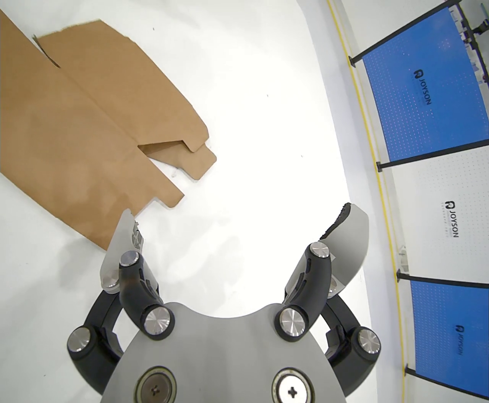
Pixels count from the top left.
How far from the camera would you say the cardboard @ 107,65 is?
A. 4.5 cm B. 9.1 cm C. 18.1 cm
C.
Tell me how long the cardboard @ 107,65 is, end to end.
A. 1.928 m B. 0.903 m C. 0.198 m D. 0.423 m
C.
